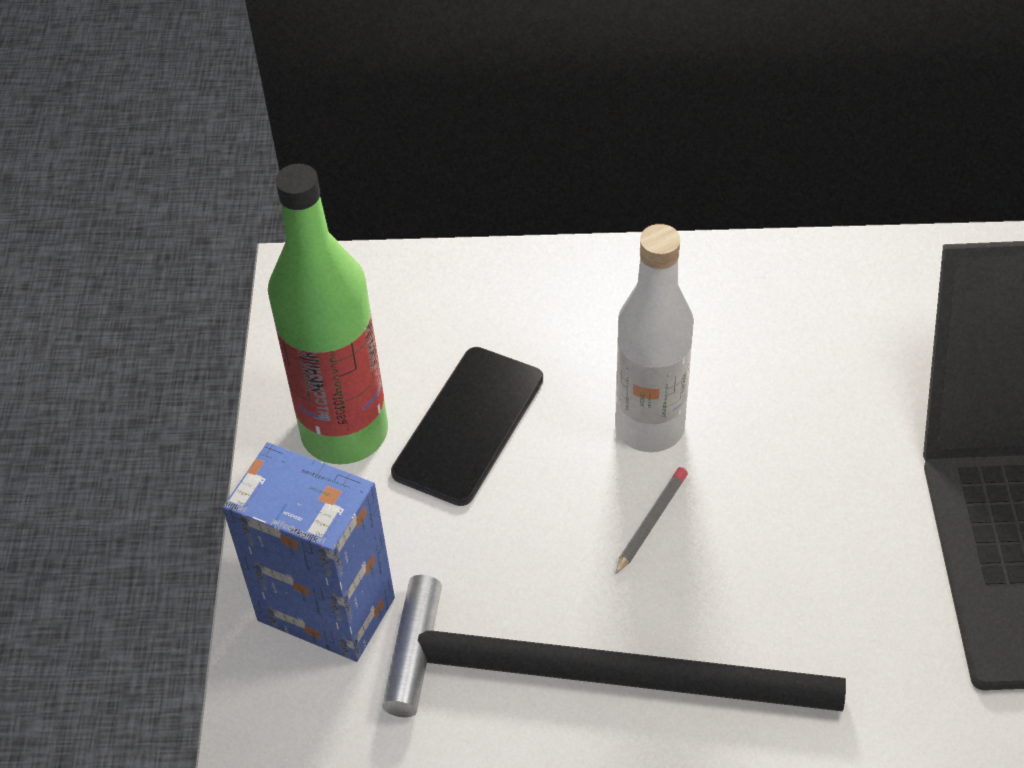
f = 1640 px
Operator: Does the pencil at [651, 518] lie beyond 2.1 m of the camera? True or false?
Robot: false
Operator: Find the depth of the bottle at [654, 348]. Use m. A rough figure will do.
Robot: roughly 1.3 m
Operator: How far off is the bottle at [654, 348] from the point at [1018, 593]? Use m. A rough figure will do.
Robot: roughly 0.3 m
